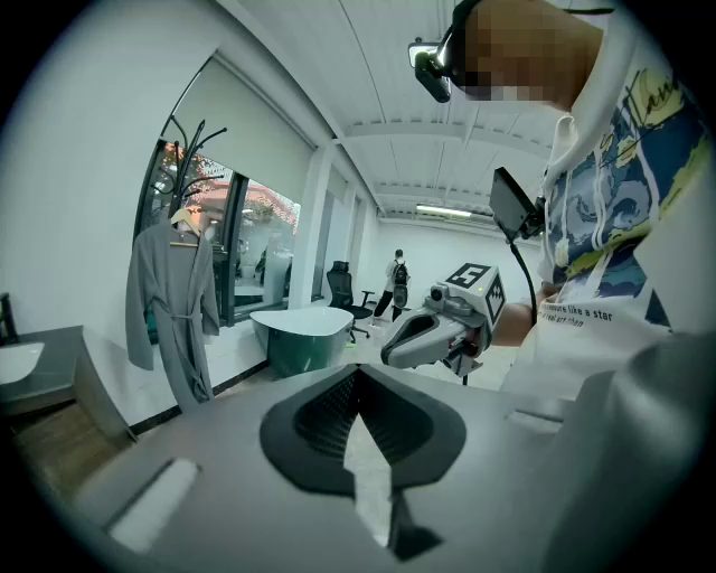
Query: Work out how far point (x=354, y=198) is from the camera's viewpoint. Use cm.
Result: 268.1 centimeters.
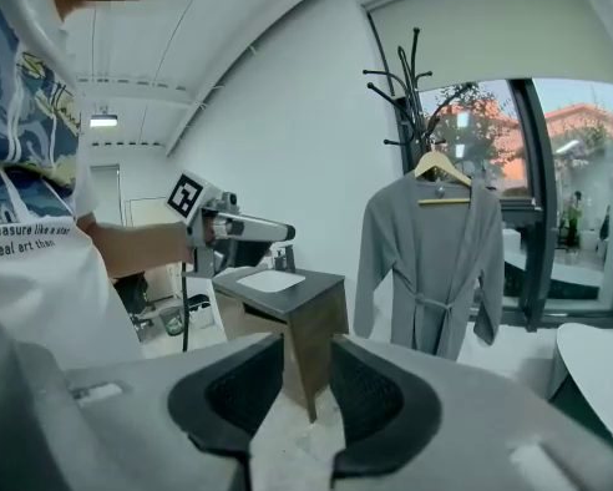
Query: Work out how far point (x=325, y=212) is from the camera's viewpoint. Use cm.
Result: 107.9 centimeters.
